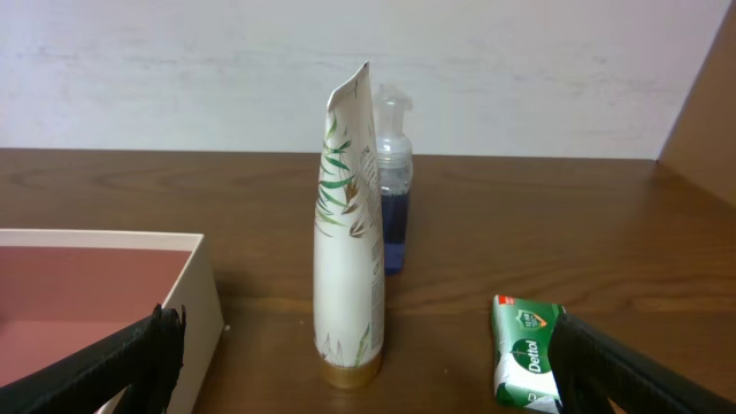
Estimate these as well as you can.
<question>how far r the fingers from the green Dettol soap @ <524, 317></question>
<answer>0.24 meters.</answer>
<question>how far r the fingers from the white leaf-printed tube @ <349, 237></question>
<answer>0.11 meters.</answer>
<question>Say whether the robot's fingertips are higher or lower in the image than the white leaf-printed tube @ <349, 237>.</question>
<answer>Lower.</answer>
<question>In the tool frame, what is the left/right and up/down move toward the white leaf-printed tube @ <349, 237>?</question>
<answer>Left: 0.01 meters and down: 0.03 meters.</answer>
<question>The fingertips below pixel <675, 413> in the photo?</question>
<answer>No.</answer>
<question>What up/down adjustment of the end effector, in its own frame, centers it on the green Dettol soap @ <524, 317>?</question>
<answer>Down: 0.13 meters.</answer>
